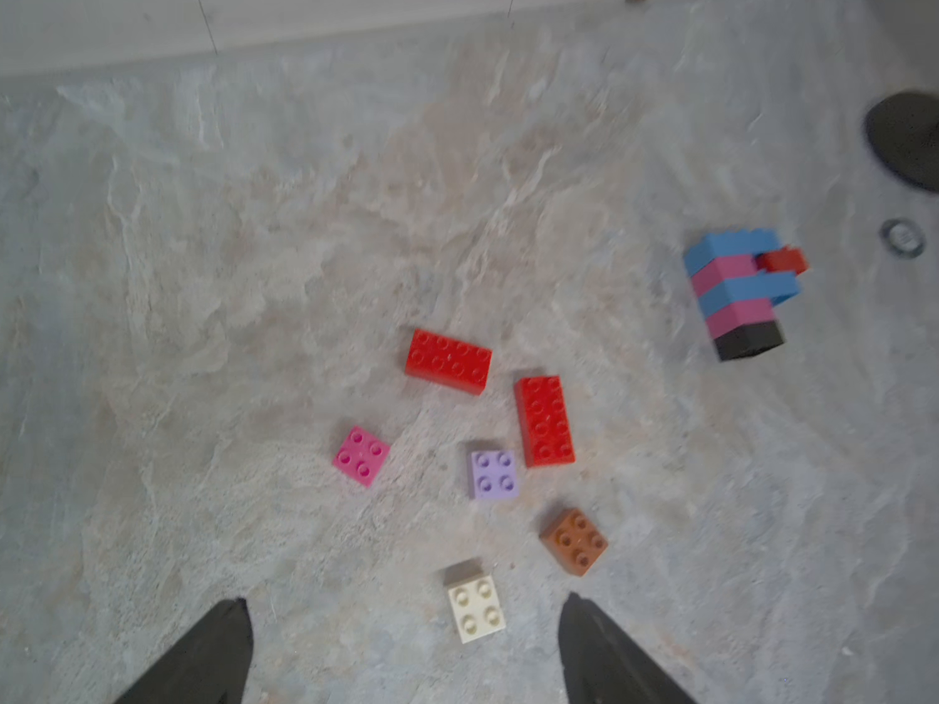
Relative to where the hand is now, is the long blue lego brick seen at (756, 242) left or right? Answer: For the long blue lego brick seen at (756, 242), it's right.
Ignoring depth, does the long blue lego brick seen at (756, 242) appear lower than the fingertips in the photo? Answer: No.
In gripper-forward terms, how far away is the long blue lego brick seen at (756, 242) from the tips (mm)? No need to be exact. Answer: Still 309 mm.
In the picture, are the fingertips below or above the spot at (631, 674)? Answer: In the picture, the fingertips are above the spot at (631, 674).
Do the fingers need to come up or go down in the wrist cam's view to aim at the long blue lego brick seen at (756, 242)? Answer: Go up to aim at the long blue lego brick seen at (756, 242).
